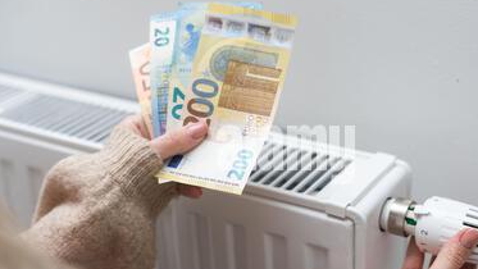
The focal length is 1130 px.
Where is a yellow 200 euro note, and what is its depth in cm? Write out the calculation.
Location: (233, 94)
Endpoints: (206, 187), (256, 10)
Size in the image = √((256 − 206)² + (187 − 10)²) = 184 px
Real size ≈ 14.9 cm
Distance = focal length × real size ÷ size in the image = 1130 × 14.9 ÷ 184 = 91.5 cm
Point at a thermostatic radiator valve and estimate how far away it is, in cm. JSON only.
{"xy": [445, 226], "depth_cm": 89.1}
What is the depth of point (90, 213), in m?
0.92
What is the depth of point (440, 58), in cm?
93.5
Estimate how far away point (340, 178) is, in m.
0.94
